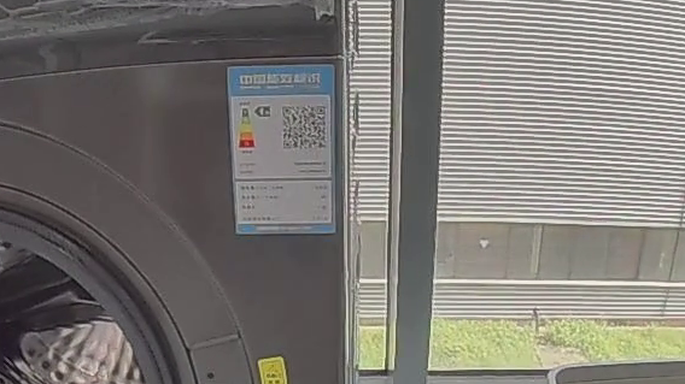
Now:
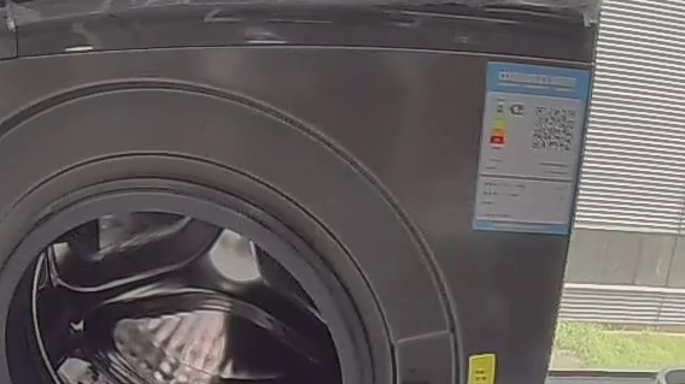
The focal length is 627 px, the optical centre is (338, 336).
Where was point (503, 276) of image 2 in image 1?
[277, 279]
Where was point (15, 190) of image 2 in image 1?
out of view
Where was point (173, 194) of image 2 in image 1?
out of view
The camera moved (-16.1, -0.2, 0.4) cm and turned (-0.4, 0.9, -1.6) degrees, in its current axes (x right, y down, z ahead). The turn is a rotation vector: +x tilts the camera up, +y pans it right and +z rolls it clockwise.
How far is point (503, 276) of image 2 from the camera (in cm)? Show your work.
Same point in image 1: (277, 279)
Lens distortion: small
With the camera's turn undone = (277, 279) rotated by (0.4, -0.9, 1.6) degrees = (269, 273)
Disparity in x = 269 - 503 = -234 px
Pixels from centre = 269 - 338 = -69 px
Depth = (focal length · move right - pixels from centre · move ahead) / disparity = (627 · (-16.1) - (-69) · 0.4) / (-234) = (-10094.7 - (-27.6)) / (-234) = -10067.1 / (-234) = 43.0 cm
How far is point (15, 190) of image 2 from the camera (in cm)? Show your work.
Same point in image 1: out of view, so can't triangulate
Depth by eye ≈ 41.9 cm
